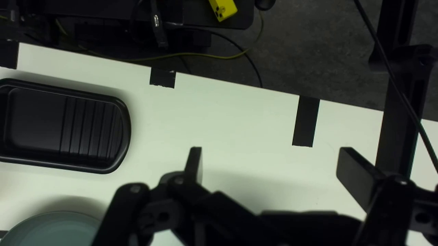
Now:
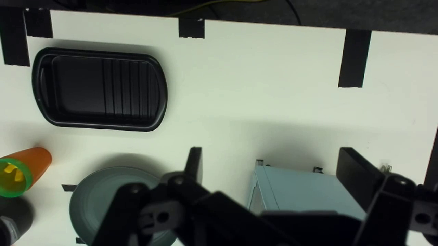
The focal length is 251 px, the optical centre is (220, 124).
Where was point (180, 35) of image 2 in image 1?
[150, 83]
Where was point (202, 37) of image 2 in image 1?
[172, 87]
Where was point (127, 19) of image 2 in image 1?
[100, 62]
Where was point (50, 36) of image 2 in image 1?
[14, 67]
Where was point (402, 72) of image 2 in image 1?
[344, 137]
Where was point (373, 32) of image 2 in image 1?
[321, 101]
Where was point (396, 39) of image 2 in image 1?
[339, 108]
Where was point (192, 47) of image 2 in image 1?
[161, 95]
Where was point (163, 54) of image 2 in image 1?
[131, 98]
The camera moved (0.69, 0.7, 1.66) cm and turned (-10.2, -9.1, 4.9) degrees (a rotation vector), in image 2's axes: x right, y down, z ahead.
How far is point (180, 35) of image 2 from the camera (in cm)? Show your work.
In image 1: (150, 83)
Lens distortion: small
Without the rotation = (150, 83) rotated by (10.2, 9.1, -4.9) degrees = (184, 42)
Parallax in y = 42 - 35 = 7 px, too small to triangulate
Estimated depth ≈ 48.1 cm
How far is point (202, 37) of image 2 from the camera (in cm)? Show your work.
In image 1: (172, 87)
Lens distortion: small
Without the rotation = (172, 87) rotated by (10.2, 9.1, -4.9) degrees = (206, 43)
Parallax in y = 43 - 37 = 6 px, too small to triangulate
Estimated depth ≈ 48.1 cm
